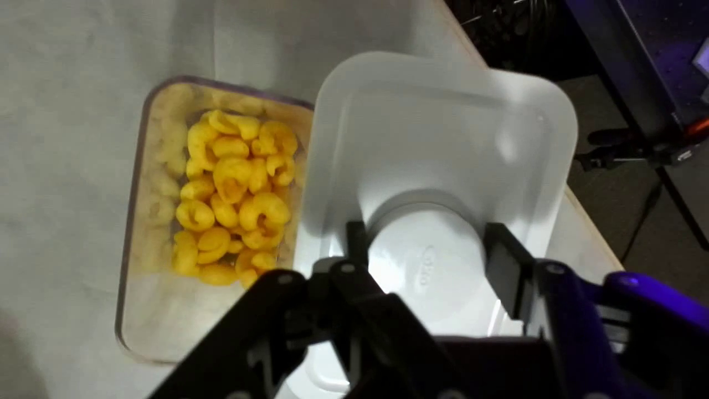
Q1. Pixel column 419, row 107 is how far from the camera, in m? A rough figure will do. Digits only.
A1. 0.17

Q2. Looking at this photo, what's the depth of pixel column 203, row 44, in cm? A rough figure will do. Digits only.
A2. 35

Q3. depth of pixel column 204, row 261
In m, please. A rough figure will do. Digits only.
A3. 0.33

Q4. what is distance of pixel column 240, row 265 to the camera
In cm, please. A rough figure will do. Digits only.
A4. 34

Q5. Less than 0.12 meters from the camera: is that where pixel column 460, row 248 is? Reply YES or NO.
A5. NO.

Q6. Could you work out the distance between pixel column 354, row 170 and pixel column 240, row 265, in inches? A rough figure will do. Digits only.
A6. 8

